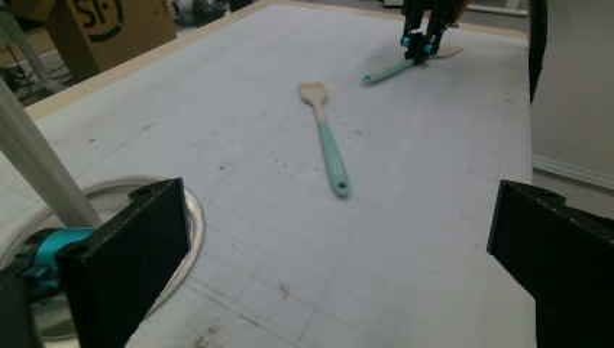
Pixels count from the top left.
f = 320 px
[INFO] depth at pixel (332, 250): 0.228 meters
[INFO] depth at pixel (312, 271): 0.216 meters
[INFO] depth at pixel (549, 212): 0.072 meters
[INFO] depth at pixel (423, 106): 0.371 meters
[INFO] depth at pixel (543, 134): 1.340 meters
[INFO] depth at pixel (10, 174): 0.291 meters
